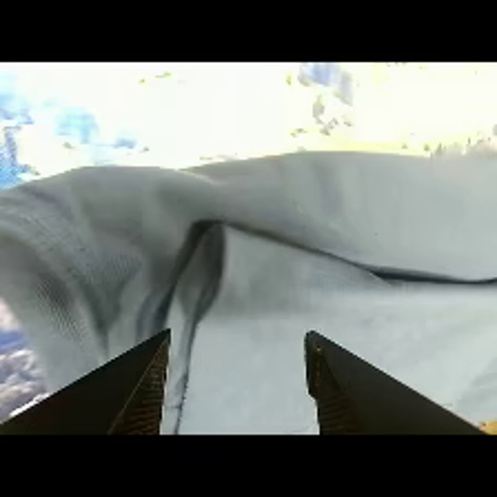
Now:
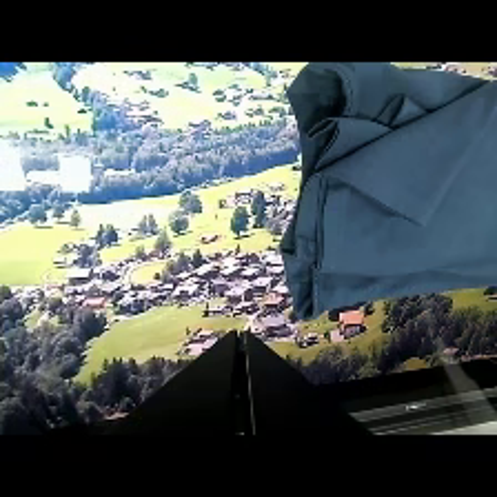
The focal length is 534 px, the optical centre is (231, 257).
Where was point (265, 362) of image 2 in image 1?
on the gripper
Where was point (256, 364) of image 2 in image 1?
on the gripper
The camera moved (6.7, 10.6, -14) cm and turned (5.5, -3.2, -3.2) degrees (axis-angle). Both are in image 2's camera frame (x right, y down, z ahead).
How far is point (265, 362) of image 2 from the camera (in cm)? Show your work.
In image 1: it moves with the camera, so can't triangulate
Depth: about 13.5 cm
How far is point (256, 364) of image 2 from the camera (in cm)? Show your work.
In image 1: it moves with the camera, so can't triangulate
Depth: about 13.5 cm
